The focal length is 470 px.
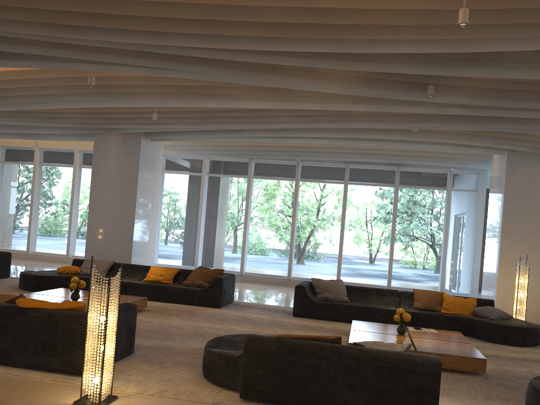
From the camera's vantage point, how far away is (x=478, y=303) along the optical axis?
326 inches

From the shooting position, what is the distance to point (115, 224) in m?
11.6

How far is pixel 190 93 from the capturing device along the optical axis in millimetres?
8044

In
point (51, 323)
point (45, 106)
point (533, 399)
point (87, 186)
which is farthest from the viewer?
point (87, 186)

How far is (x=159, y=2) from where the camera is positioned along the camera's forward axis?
16.8 ft

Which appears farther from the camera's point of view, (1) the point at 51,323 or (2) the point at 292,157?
(2) the point at 292,157

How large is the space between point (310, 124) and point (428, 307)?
3.94 metres

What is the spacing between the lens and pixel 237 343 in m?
4.82

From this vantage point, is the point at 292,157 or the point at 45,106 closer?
the point at 45,106

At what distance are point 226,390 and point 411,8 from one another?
4013 millimetres

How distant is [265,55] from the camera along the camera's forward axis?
18.8ft

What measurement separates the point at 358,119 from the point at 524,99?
2732 millimetres

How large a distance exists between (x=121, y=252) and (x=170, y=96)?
4926 mm

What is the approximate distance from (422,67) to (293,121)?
362cm

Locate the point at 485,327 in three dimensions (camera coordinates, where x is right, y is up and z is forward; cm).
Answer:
(345, -201, 734)

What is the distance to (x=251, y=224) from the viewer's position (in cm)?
1366

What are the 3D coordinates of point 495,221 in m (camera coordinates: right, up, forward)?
(5.02, -0.41, 10.30)

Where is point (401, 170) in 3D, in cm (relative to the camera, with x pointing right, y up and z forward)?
(360, 89, 1287)

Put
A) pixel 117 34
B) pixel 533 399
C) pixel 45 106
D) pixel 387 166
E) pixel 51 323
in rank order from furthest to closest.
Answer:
1. pixel 387 166
2. pixel 45 106
3. pixel 117 34
4. pixel 51 323
5. pixel 533 399

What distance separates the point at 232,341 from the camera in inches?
192

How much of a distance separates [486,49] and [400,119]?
3.32 metres

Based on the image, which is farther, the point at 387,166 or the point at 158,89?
the point at 387,166

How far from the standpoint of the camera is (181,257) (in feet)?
46.0
